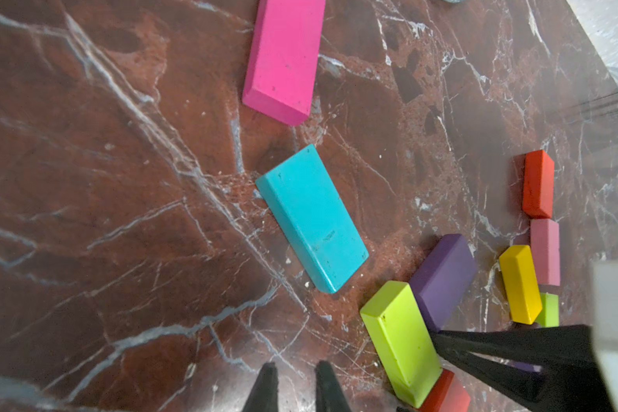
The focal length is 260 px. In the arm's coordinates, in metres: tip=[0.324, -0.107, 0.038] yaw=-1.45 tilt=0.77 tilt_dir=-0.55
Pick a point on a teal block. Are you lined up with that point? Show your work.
Teal block: pixel (312, 219)
Going straight down, the gripper lands at: (265, 352)
Error right in the image ≈ 0.014 m
Error up in the image ≈ 0.056 m
Image right, in the arm's axes = (cos(yaw), sin(yaw)) = (cos(-1.45), sin(-1.45)) = (0.121, -0.993)
Image up, in the arm's axes = (-sin(yaw), cos(yaw)) = (0.993, 0.121)
Move = error right · image right + error up · image up = 0.014 · (0.121, -0.993) + 0.056 · (0.993, 0.121) = (0.057, -0.007) m
New position = tip + move = (0.324, -0.107) + (0.057, -0.007) = (0.381, -0.114) m
Length of the move = √(0.057² + (-0.007)²) = 0.057 m
Lined up (within 0.02 m)? 0.057 ≥ 0.02, so no
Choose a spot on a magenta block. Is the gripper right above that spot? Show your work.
Magenta block: pixel (283, 54)
Going straight down, the gripper lands at: (265, 352)
Error right in the image ≈ -0.002 m
Error up in the image ≈ 0.123 m
Image right, in the arm's axes = (cos(yaw), sin(yaw)) = (cos(-1.45), sin(-1.45)) = (0.121, -0.993)
Image up, in the arm's axes = (-sin(yaw), cos(yaw)) = (0.993, 0.121)
Move = error right · image right + error up · image up = -0.002 · (0.121, -0.993) + 0.123 · (0.993, 0.121) = (0.122, 0.017) m
New position = tip + move = (0.324, -0.107) + (0.122, 0.017) = (0.446, -0.090) m
Length of the move = √(0.122² + 0.017²) = 0.123 m
Lined up (within 0.02 m)? 0.123 ≥ 0.02, so no
